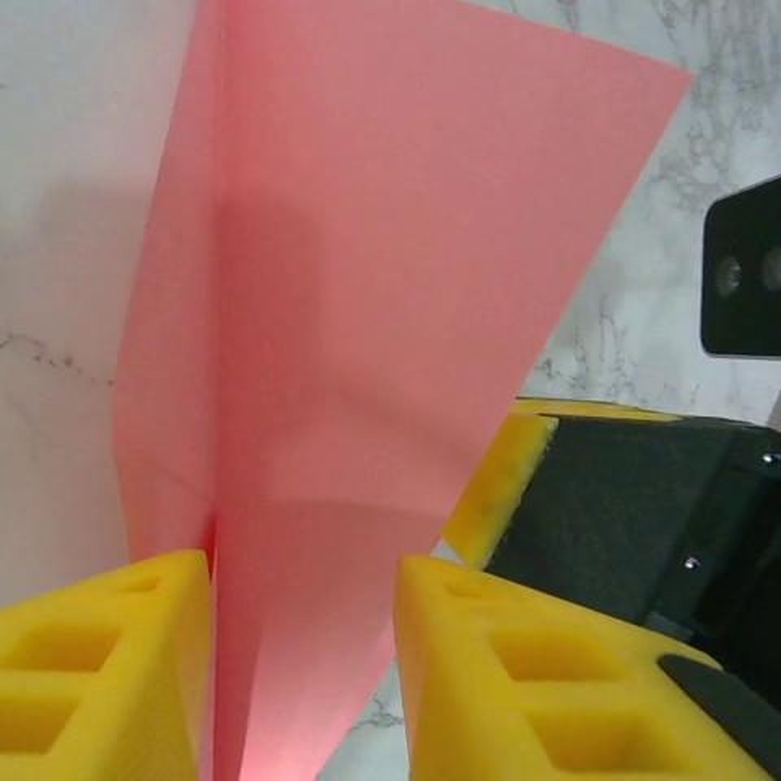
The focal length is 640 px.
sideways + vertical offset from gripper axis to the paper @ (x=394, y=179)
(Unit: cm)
Go 1.6 cm to the right and 4.8 cm up.
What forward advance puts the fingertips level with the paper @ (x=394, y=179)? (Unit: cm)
5.6 cm along the approach axis.
